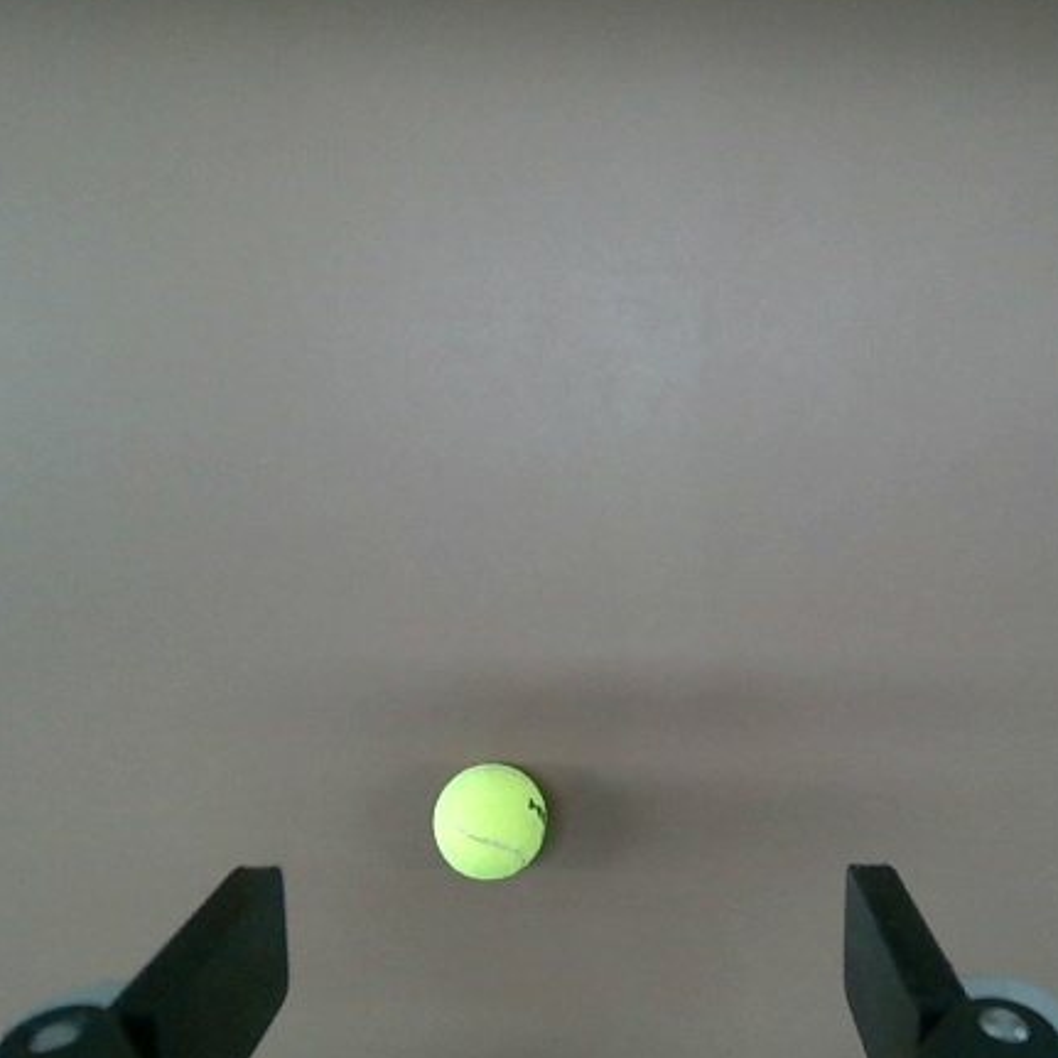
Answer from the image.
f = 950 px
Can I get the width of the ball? 2.5 inches
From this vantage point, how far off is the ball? 20.7 inches
